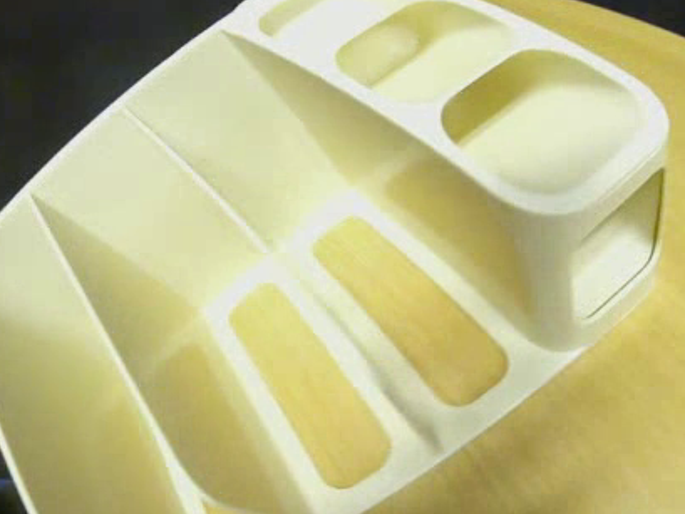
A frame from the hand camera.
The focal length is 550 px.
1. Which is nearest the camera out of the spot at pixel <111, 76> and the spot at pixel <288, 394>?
The spot at pixel <288, 394>.
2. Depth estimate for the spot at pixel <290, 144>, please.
12.8 inches.
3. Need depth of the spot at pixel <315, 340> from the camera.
13.5 inches.
